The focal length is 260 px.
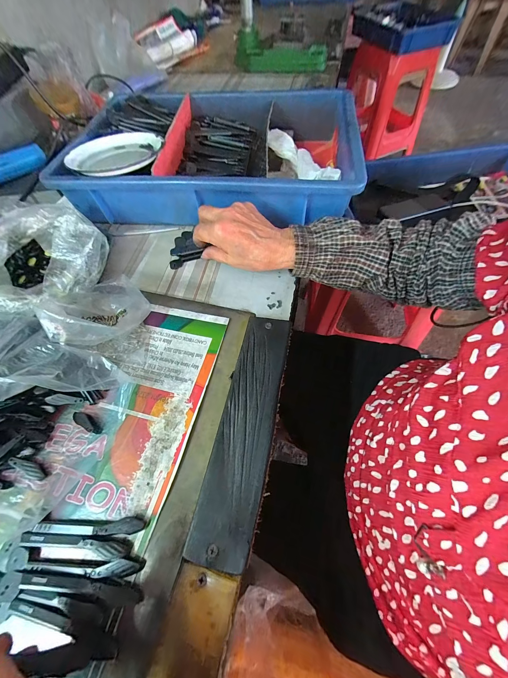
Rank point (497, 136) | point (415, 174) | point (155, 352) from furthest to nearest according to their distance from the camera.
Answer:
point (497, 136)
point (415, 174)
point (155, 352)

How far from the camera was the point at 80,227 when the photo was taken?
321 millimetres

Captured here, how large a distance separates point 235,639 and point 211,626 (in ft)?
0.59

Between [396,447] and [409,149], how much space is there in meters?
2.01

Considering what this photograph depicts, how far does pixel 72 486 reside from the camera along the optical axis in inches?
9.16

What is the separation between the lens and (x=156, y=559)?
201mm

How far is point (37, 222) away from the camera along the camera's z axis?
323mm

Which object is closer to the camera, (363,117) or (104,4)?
(104,4)

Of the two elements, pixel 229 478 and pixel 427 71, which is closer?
pixel 229 478

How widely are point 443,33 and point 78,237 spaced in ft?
6.51

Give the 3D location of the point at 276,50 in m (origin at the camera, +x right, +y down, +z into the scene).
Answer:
(0.073, -0.922, 0.827)

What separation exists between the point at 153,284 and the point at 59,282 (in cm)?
10.5

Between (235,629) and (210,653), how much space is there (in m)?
0.18

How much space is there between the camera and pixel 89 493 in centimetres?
22.9

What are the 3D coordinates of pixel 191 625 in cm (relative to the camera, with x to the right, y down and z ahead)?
(-4.5, 20.7, 18.6)

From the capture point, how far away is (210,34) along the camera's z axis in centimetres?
131.3

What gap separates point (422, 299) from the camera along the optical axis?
321mm

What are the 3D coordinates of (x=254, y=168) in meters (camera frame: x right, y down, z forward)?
(0.000, -0.314, 0.478)

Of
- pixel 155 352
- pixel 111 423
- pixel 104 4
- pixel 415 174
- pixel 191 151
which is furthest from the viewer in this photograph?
pixel 104 4

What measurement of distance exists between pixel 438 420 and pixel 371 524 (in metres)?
0.15

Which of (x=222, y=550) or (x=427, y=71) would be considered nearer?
(x=222, y=550)

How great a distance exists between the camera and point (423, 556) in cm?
20.7

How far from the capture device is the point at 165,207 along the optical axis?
38.4 centimetres
